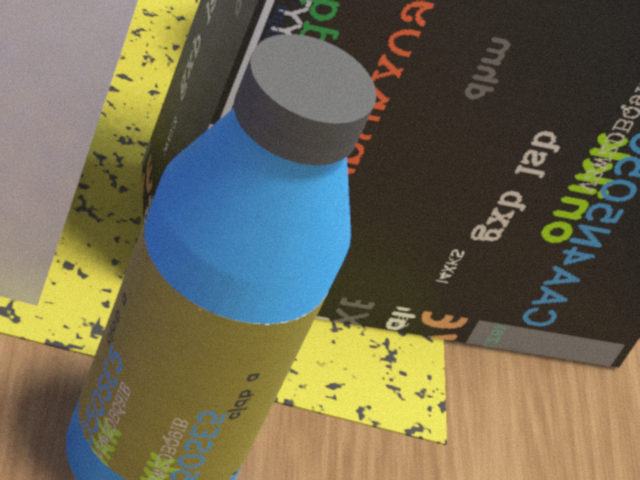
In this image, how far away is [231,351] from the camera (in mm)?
413

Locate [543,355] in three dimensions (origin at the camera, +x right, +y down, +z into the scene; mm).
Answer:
(73, 38, 558)

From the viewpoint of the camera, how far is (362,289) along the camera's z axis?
52.7 cm

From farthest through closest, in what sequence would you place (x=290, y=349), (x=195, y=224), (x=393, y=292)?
(x=393, y=292), (x=290, y=349), (x=195, y=224)

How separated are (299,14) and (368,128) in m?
0.05

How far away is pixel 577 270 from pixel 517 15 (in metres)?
0.10

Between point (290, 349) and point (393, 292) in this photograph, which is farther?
point (393, 292)

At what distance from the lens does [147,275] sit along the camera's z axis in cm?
41.2

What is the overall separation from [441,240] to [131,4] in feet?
0.44

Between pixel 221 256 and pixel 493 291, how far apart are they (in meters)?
0.16

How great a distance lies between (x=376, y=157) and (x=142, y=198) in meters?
0.10

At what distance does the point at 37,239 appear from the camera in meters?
0.48

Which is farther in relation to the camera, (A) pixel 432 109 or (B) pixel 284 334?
(A) pixel 432 109

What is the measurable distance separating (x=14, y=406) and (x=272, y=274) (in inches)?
4.46

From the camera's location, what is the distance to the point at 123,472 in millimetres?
448

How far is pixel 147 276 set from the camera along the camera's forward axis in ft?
1.35

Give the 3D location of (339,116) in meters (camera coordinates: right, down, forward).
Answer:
(0.004, -0.027, 0.379)

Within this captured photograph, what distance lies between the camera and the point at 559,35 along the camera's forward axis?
463 mm

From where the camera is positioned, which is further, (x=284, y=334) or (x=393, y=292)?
(x=393, y=292)

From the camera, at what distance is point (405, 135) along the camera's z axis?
48.3 centimetres

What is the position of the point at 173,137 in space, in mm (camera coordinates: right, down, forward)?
(-44, -31, 517)

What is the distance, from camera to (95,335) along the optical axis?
0.50 metres

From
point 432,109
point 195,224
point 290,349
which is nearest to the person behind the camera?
point 195,224
